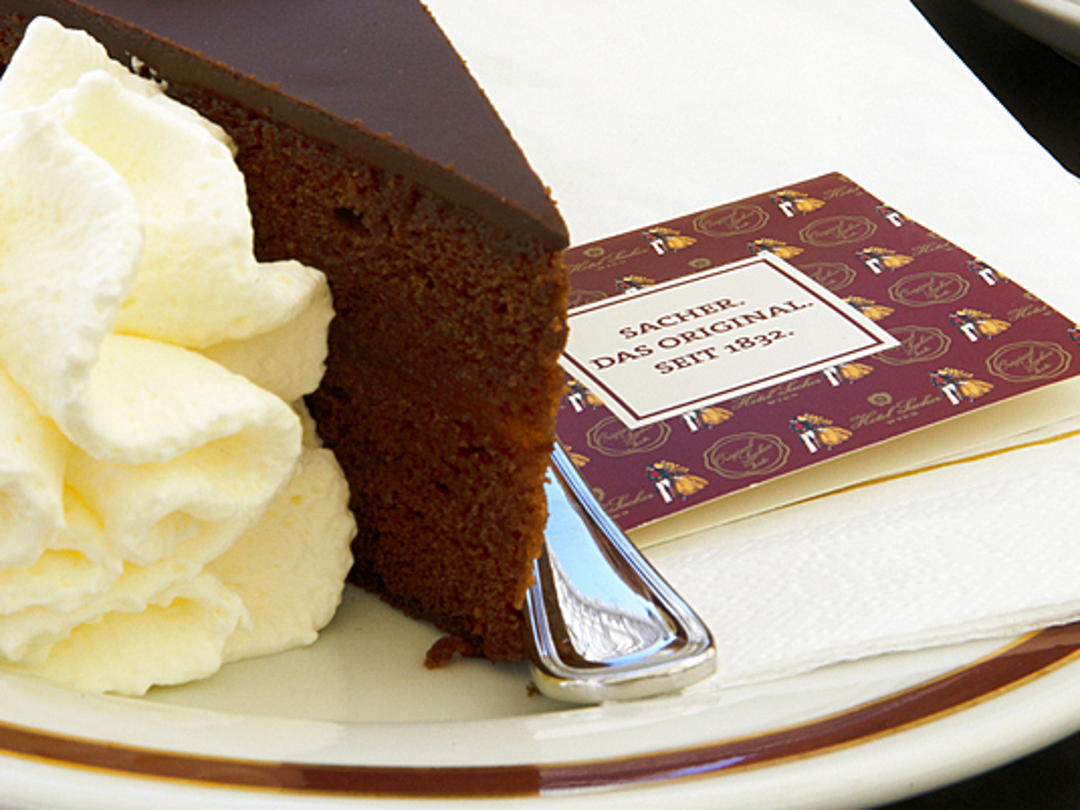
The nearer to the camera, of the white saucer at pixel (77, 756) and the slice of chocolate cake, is the white saucer.
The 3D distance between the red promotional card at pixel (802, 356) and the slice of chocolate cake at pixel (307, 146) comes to 0.062 meters.
